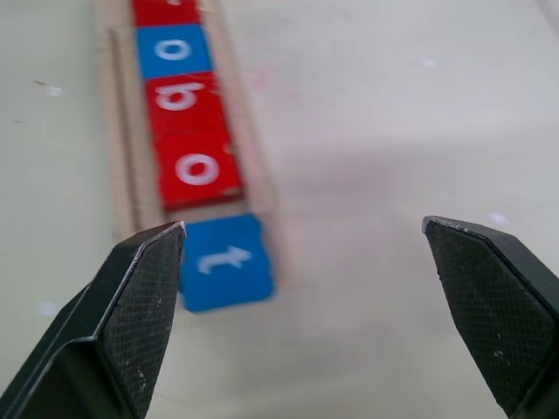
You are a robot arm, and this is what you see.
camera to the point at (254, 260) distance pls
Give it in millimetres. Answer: Around 115 millimetres.
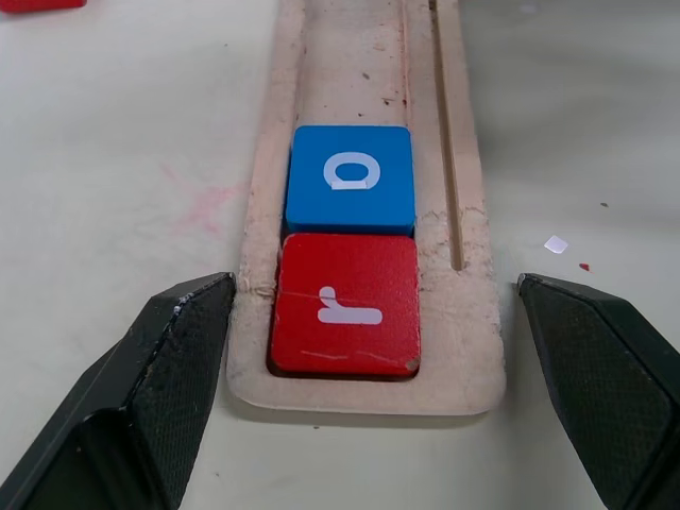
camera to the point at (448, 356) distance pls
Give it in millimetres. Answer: Around 86 millimetres.
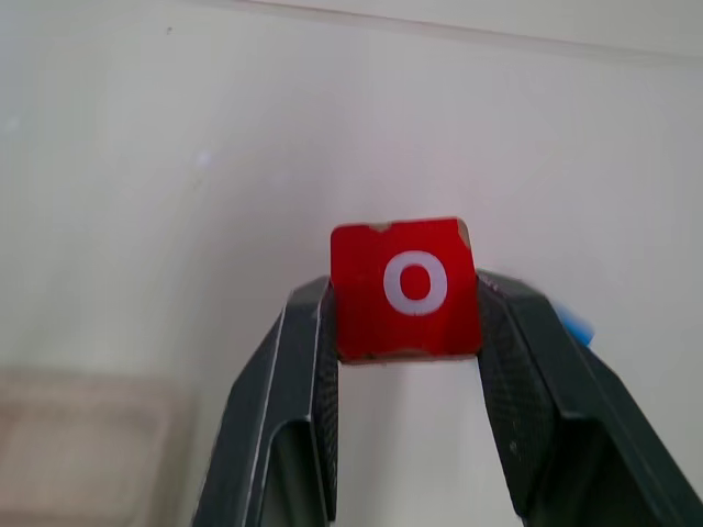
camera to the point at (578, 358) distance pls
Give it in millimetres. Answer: Around 64 millimetres.
